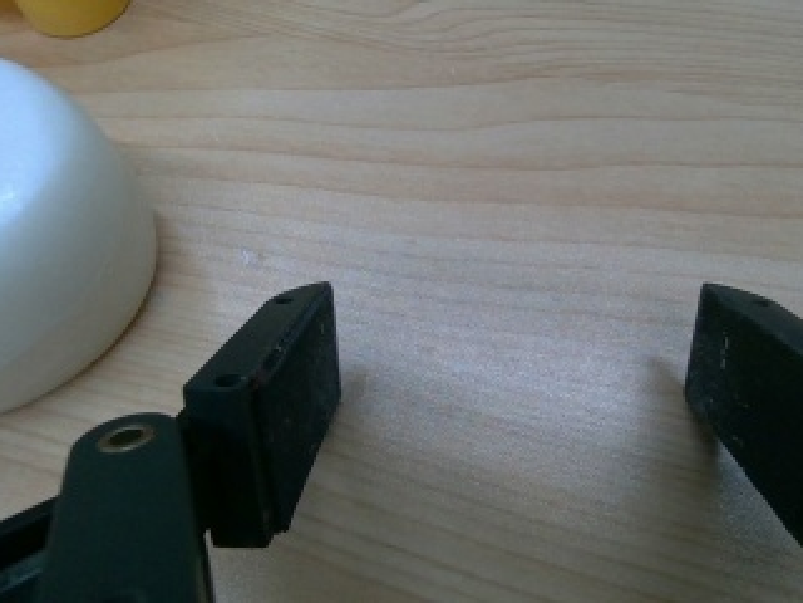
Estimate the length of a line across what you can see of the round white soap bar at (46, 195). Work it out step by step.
True span: about 5.6 cm
Edge pixels: (46, 81), (46, 390)
Apparent span = 390 - 81 = 309 px
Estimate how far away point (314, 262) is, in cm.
11.9
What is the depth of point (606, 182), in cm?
13.0
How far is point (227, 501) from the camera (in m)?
0.065
